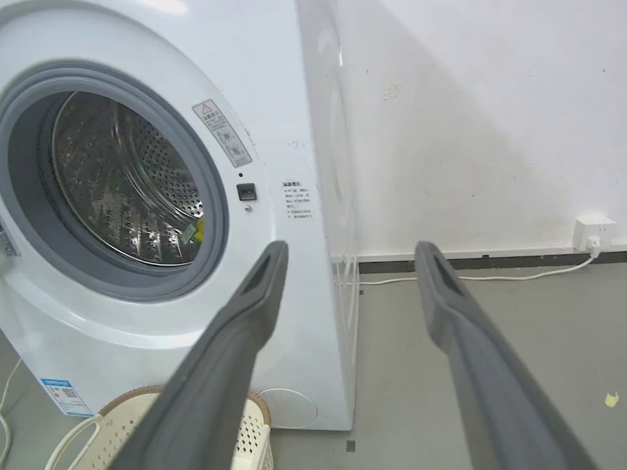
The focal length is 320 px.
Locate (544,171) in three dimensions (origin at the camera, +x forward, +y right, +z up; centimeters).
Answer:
(81.1, 63.0, 17.5)

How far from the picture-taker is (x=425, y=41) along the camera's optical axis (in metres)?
0.736

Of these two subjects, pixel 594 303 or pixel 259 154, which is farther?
pixel 594 303

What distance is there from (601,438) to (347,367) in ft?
1.543

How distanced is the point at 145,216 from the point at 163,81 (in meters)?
0.413

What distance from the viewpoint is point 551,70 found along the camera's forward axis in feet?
2.329

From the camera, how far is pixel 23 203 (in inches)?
19.37

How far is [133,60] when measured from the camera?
1.198 feet

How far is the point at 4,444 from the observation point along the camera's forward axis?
68.9cm

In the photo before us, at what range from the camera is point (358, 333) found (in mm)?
825

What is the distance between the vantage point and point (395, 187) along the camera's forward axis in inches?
35.64

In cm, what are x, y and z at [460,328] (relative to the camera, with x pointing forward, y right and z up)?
(7.7, 3.7, -2.3)

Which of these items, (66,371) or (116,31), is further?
(66,371)

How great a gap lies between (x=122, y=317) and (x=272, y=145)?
409 millimetres

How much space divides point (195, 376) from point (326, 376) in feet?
1.609

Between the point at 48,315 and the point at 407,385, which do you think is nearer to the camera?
the point at 48,315

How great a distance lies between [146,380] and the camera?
1.941 ft
